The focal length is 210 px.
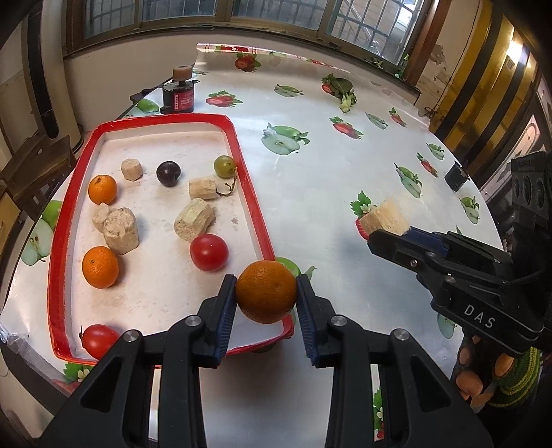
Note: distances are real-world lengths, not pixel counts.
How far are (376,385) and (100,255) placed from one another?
0.274m

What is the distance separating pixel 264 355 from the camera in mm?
151

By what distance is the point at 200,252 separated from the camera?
16.1 centimetres

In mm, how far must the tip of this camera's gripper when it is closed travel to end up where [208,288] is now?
66

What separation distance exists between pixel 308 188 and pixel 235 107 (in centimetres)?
23.3

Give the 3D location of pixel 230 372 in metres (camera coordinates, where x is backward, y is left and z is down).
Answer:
(-0.137, 0.027, 0.116)

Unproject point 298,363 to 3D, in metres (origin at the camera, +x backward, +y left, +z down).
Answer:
(-0.151, -0.028, 0.116)

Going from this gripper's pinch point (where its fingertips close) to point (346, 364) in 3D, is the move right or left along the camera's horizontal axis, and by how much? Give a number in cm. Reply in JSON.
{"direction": "right", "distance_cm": 2.7}

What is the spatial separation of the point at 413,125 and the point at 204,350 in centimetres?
88.5

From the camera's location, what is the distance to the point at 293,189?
26.2 cm

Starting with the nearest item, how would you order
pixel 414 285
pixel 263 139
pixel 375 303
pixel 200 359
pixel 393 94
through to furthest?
pixel 200 359 → pixel 375 303 → pixel 414 285 → pixel 263 139 → pixel 393 94

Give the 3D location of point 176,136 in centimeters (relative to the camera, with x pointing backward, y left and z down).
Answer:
(-27.2, 12.9, -13.0)

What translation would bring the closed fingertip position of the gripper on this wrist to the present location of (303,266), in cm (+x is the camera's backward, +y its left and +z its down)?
(-7.4, -3.8, 0.5)

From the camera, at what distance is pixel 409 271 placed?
226mm

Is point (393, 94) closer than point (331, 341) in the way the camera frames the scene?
No

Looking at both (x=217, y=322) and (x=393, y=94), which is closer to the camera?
(x=217, y=322)

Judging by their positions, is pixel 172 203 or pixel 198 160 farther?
pixel 198 160

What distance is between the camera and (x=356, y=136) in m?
0.394

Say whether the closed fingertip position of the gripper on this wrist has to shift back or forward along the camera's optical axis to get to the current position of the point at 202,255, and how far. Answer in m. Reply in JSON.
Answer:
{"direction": "forward", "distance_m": 0.030}

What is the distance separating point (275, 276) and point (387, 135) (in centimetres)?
54.2

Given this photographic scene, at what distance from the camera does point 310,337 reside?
76mm

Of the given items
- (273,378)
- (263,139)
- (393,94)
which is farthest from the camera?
(393,94)

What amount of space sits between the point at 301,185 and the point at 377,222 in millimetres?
142

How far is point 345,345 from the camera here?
0.064 meters

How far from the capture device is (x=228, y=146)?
0.277 m

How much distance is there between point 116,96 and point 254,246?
6.048ft

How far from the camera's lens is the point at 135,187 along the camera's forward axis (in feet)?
0.684
